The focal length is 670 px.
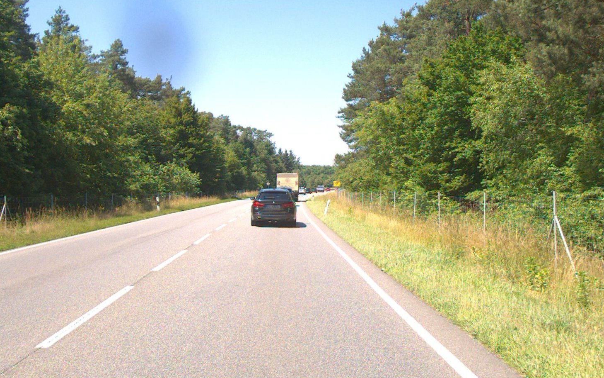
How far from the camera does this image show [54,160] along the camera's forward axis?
35.6 m

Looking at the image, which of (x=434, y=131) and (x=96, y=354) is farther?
(x=434, y=131)

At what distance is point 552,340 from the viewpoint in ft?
21.3

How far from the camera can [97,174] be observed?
1579 inches

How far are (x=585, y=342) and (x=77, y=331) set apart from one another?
515cm

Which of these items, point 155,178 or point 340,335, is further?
point 155,178

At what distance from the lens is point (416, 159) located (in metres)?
37.8

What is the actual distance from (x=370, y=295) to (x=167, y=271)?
422cm

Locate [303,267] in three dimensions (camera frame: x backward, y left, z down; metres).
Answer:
(-13.14, -0.02, 1.47)

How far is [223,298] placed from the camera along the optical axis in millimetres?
9330

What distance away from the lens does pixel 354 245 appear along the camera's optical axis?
1814 cm

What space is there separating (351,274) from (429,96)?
31.9 meters

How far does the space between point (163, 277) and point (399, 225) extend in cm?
1413

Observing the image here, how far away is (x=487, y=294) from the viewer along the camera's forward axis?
350 inches

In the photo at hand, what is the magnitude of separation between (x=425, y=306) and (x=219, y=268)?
500cm

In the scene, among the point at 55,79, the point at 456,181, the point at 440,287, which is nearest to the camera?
the point at 440,287

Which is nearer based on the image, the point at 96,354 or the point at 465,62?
the point at 96,354

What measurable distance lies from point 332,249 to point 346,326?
971 cm

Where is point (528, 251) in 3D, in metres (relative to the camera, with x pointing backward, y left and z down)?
(-11.63, -3.89, 1.02)

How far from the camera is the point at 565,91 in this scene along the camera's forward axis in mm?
22435

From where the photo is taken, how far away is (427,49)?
46539mm

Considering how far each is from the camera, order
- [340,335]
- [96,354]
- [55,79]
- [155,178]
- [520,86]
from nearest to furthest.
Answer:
1. [96,354]
2. [340,335]
3. [520,86]
4. [55,79]
5. [155,178]

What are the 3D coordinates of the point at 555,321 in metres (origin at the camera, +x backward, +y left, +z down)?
(-7.27, -2.72, 1.35)
